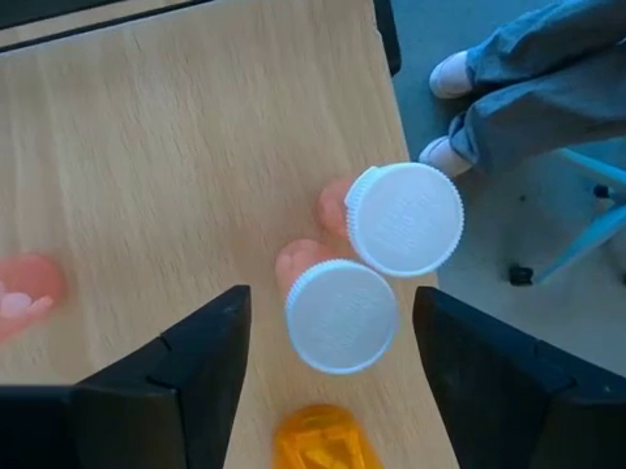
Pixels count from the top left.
In this image, the depth of the deeper orange bottle at (322,440) is roughly 154 millimetres.
In the camera picture, the vertical way to aim at the deeper orange bottle at (322,440) is down.
